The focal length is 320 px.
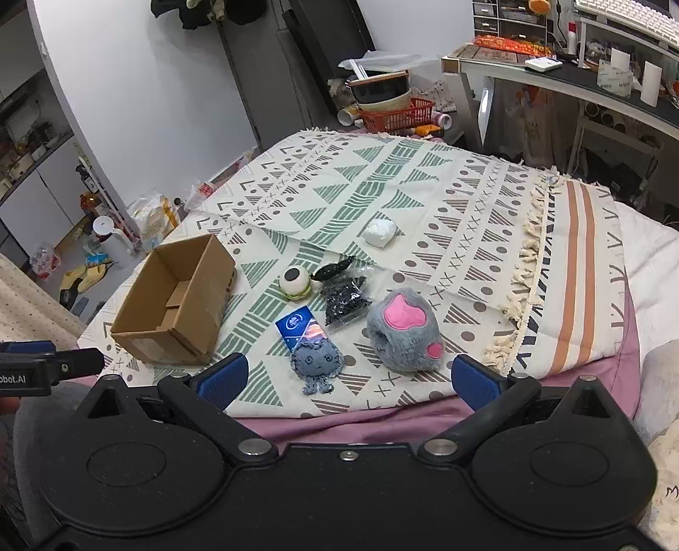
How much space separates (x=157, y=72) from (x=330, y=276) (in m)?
1.521

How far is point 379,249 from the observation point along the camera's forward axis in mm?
497

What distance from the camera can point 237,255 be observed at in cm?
58.2

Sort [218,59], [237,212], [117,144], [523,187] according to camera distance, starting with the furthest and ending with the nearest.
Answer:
[218,59], [117,144], [237,212], [523,187]

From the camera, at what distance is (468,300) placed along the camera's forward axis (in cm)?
39.8

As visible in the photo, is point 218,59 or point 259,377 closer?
point 259,377

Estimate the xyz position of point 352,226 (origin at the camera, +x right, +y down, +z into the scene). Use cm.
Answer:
(0.7, -8.8, 54.1)

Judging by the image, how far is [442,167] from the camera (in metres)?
0.610

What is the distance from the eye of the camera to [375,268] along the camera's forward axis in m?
0.463

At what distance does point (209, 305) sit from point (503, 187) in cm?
56.2

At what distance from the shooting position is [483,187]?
0.555m

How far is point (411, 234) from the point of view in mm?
509

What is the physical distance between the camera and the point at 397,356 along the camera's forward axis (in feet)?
1.090

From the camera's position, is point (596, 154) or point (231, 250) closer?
point (231, 250)

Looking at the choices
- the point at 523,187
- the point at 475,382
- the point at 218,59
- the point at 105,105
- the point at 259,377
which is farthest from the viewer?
the point at 218,59

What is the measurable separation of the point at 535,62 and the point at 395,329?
23.28 inches

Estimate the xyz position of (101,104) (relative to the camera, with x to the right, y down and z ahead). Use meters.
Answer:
(-1.126, -0.798, 0.948)

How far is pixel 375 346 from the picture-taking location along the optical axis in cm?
37.4

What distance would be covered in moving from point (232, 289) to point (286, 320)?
16.3 centimetres

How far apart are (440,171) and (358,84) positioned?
34.2 centimetres

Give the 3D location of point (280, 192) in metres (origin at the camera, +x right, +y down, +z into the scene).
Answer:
(-0.152, -0.195, 0.690)

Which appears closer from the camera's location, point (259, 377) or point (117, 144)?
point (259, 377)

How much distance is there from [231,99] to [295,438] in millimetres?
1827
